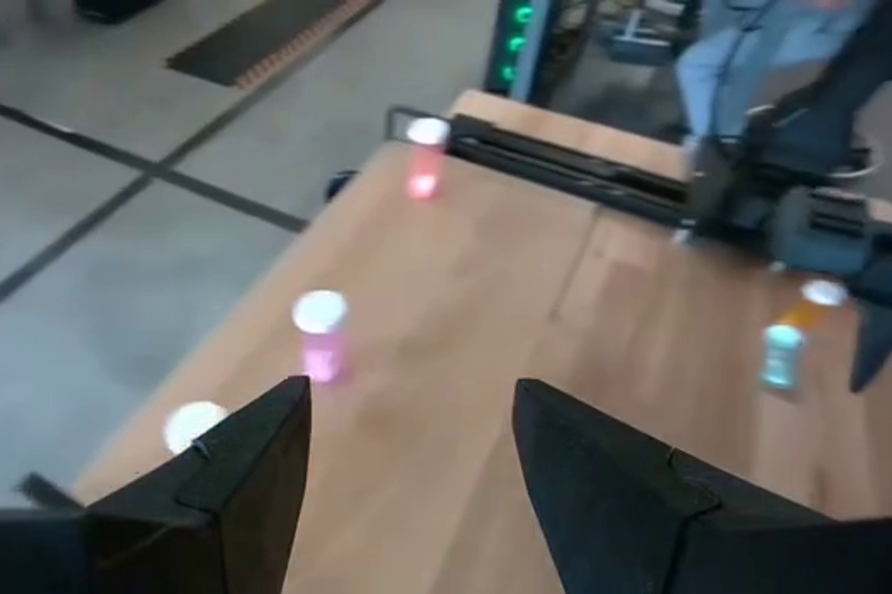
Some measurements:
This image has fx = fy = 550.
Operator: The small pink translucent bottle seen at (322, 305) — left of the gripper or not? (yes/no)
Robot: Yes.
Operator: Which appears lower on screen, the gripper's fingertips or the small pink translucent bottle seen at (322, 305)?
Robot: In the picture, the gripper's fingertips appear lower than the small pink translucent bottle seen at (322, 305).
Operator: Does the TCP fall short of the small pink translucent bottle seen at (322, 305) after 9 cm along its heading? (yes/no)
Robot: Yes.
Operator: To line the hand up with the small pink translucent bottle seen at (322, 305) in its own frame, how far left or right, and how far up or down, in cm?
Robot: It's 3.9 cm left and 4.7 cm down.
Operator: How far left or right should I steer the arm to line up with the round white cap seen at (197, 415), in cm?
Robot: Looks like 9.4 cm left.
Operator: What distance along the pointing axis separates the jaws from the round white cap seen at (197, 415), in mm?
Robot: 130 mm forward.
